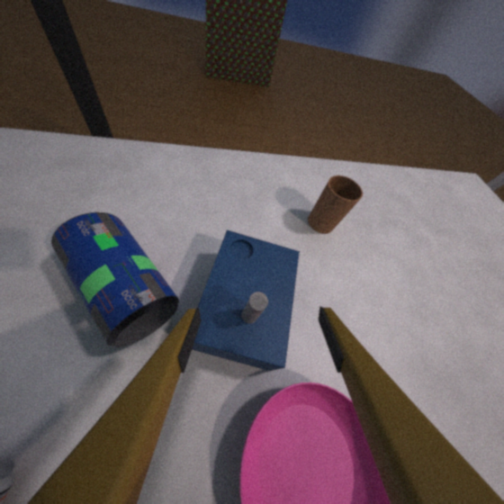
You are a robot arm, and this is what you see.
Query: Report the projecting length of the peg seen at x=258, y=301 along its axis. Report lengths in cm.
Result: 4.1
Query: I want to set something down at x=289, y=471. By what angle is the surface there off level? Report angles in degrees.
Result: 0
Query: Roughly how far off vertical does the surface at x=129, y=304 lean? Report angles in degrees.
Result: 86
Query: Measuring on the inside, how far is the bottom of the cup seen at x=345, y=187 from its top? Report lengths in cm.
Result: 7.2
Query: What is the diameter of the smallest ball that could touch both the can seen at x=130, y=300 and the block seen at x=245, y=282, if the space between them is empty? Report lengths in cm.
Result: 2.1
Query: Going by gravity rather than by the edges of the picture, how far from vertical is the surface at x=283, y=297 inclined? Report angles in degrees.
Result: 90
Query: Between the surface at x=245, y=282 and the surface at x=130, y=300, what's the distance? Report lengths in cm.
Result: 10.0
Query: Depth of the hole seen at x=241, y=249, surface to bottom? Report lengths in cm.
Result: 0.5
